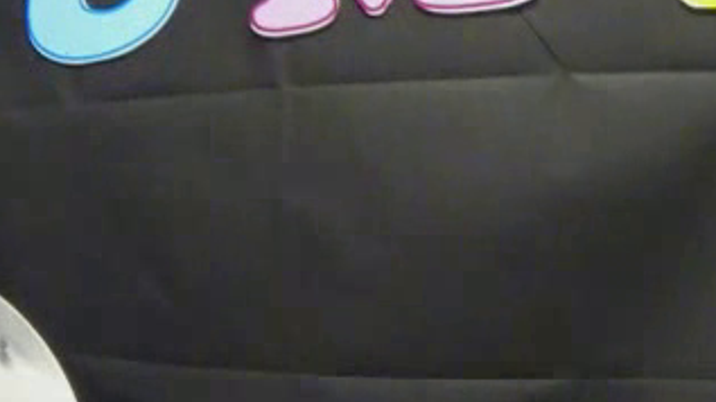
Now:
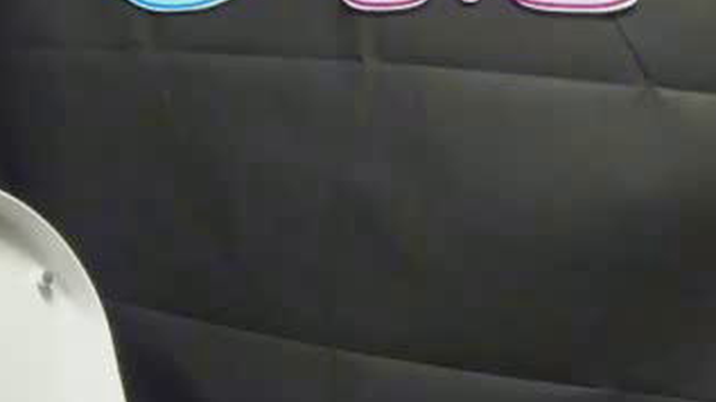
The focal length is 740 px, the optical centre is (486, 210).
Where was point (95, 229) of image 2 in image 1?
[42, 288]
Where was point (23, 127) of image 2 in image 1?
out of view
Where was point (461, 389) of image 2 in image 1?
[428, 397]
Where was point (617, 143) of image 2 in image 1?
[540, 134]
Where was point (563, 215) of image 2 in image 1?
[498, 213]
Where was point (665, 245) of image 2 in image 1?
[603, 229]
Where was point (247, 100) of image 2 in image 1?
[173, 137]
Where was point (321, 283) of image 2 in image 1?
[274, 309]
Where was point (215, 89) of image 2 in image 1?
[141, 130]
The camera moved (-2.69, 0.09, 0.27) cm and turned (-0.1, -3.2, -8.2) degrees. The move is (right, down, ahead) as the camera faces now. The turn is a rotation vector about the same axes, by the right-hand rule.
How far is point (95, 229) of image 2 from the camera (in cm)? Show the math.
Same point in image 1: (42, 288)
Lens distortion: too large to triangulate
Depth ≈ 95.3 cm
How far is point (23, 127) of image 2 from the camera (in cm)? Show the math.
Same point in image 1: out of view, so can't triangulate
Depth ≈ 101.3 cm
